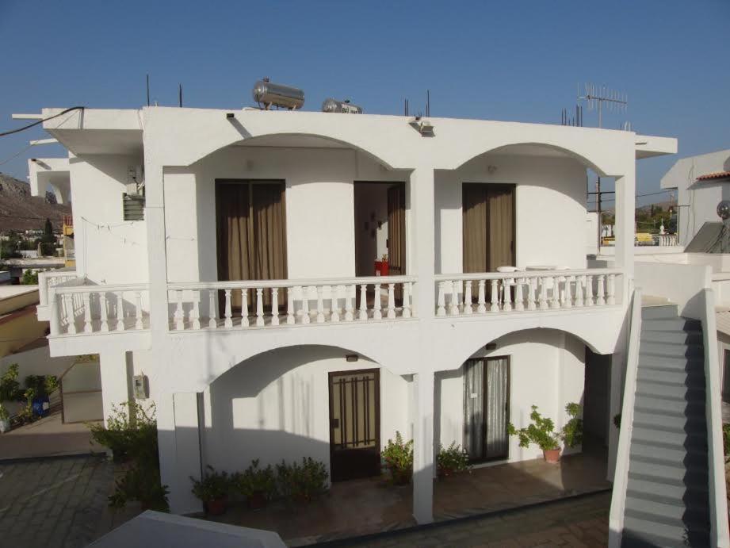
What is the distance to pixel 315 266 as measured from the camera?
9.13 m

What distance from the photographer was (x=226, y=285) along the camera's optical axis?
7.55m

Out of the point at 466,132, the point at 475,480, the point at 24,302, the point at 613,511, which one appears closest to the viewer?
the point at 613,511

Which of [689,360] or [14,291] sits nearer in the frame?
[689,360]

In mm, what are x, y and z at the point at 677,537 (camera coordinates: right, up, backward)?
(4151, -3497, -6527)

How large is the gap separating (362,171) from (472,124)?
2192mm

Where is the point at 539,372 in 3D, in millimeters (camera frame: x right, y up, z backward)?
(3781, -2131, -10648)

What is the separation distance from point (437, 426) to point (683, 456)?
4288mm

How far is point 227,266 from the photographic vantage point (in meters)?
8.93

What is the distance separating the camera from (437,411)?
10.1m

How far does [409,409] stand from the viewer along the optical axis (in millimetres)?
9836

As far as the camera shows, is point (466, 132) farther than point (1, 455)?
No

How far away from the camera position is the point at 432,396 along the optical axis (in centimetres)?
829

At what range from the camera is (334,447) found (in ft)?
31.6

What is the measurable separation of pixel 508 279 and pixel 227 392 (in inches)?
221

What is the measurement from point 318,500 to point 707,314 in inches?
307

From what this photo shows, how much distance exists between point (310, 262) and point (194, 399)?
3082 millimetres

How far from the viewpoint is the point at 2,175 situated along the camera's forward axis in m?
69.2

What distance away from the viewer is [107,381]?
1061 centimetres

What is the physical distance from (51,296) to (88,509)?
4317 millimetres

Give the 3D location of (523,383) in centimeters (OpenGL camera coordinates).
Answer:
(341, -236, -1058)

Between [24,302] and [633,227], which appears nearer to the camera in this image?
[633,227]

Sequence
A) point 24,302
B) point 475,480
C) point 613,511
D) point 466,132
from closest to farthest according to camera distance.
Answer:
1. point 613,511
2. point 466,132
3. point 475,480
4. point 24,302
